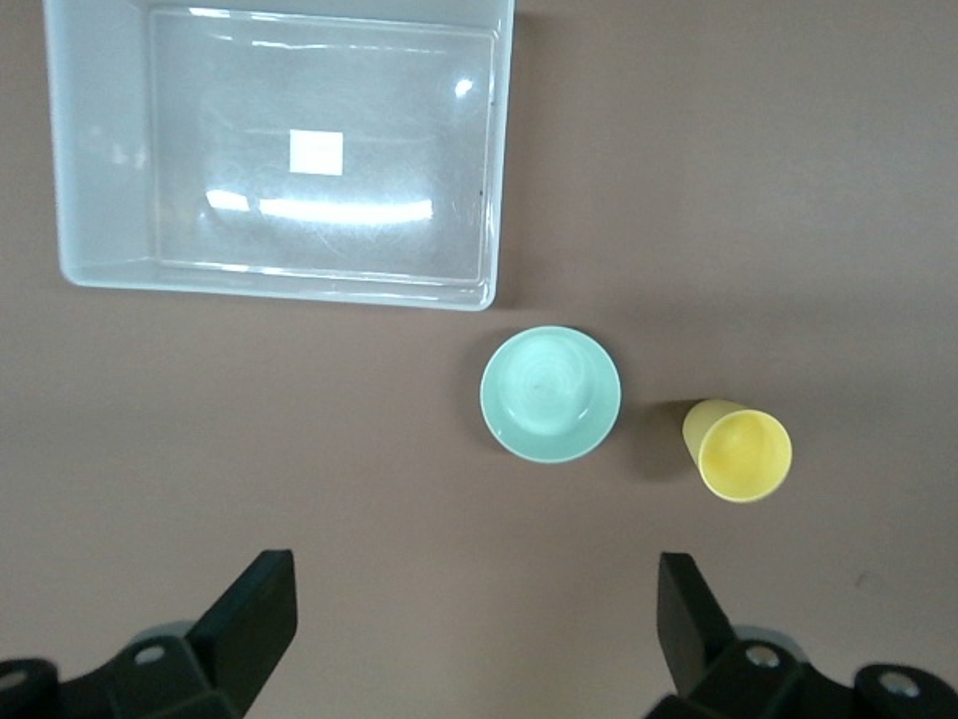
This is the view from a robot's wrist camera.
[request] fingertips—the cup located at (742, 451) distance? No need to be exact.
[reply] 0.44 meters.
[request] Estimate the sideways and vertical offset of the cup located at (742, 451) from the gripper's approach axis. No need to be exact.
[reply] Right by 0.21 meters, down by 0.06 meters.
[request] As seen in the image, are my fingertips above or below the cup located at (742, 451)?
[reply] Below.
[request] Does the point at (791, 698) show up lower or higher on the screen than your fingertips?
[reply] Lower.
